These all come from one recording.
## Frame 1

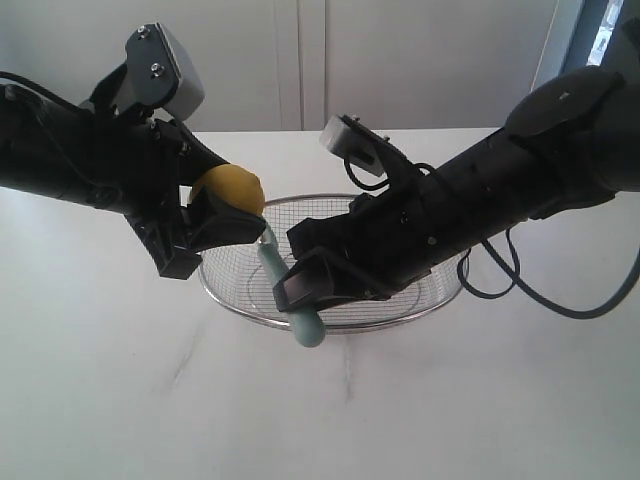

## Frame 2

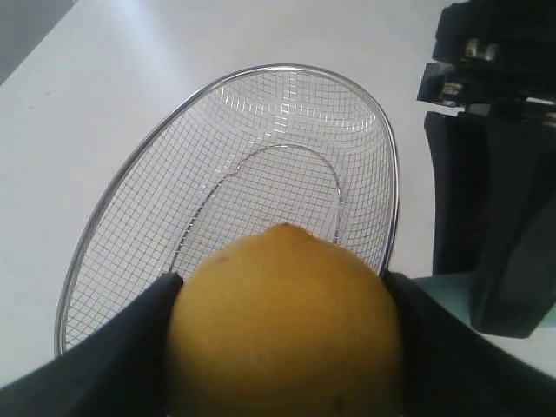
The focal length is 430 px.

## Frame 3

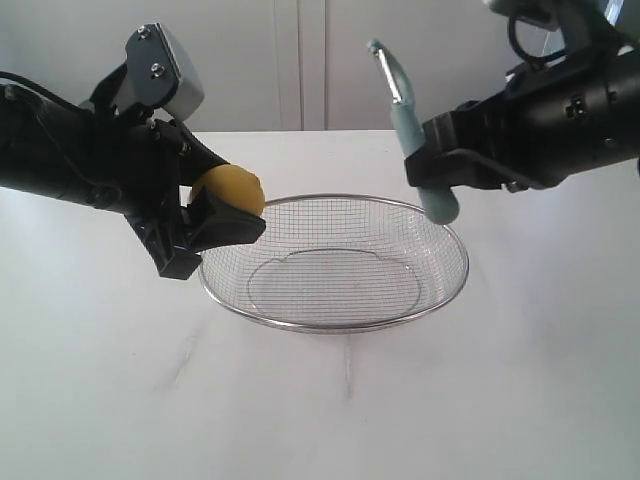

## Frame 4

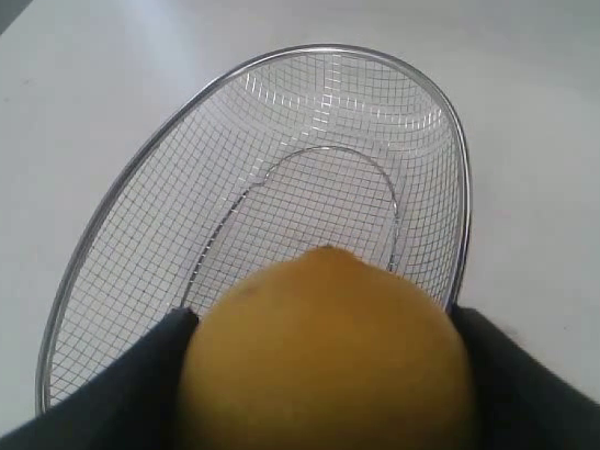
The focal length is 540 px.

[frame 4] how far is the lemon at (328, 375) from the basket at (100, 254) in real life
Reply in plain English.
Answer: The vector from the basket at (100, 254) to the lemon at (328, 375) has a length of 10.9 inches.
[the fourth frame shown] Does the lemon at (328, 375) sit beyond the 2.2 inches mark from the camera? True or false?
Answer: true
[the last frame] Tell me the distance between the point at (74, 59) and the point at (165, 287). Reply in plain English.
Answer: Measured in 3D, the distance from the point at (74, 59) to the point at (165, 287) is 10.8 inches.
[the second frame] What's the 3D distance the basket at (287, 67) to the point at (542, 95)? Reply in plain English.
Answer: The 3D distance between the basket at (287, 67) and the point at (542, 95) comes to 10.4 inches.
